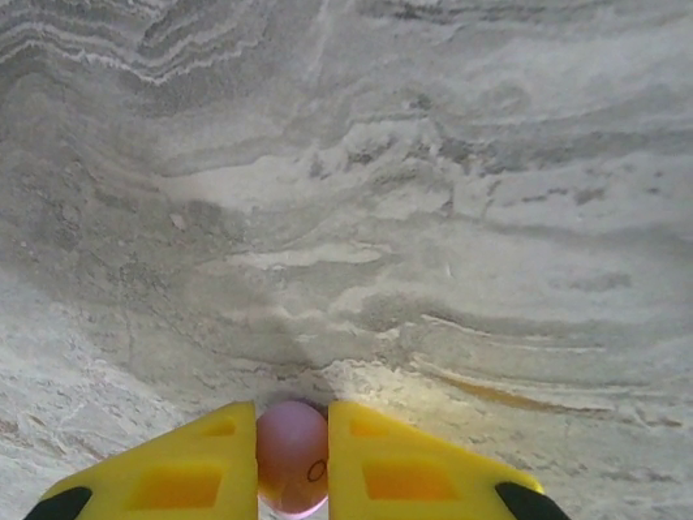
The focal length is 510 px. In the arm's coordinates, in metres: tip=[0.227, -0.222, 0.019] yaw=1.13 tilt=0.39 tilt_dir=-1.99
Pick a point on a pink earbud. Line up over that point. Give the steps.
Pink earbud: at (291, 462)
Going straight down, the gripper lands at: (289, 432)
Gap right in the picture ≈ 0.003 m
Gap up in the picture ≈ 0.001 m
Picture right, in the arm's axes = (cos(yaw), sin(yaw)) = (cos(1.13), sin(1.13)) = (0.427, 0.904)
Picture up, in the arm's axes = (-sin(yaw), cos(yaw)) = (-0.904, 0.427)
Move = gap right * picture right + gap up * picture up = 0.003 * (0.427, 0.904) + 0.001 * (-0.904, 0.427) = (0.000, 0.003) m
New position = tip + move = (0.227, -0.222) + (0.000, 0.003) = (0.227, -0.219) m
Length of the move = sqrt(0.000^2 + 0.003^2) = 0.003 m
Lined up before moving (within 0.02 m)? 0.003 < 0.02, so yes
